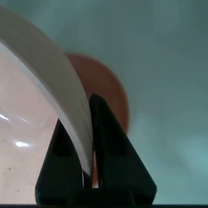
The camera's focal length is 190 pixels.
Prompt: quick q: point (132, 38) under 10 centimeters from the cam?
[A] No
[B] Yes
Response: [A]

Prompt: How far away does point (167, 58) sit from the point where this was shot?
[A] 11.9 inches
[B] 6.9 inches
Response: [B]

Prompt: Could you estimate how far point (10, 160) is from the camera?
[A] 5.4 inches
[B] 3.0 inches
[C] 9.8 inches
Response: [A]

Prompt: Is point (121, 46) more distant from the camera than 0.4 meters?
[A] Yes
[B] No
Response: [B]

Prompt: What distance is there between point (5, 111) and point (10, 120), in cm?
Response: 0.9 centimeters

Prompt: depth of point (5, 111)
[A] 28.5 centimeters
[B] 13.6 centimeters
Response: [B]

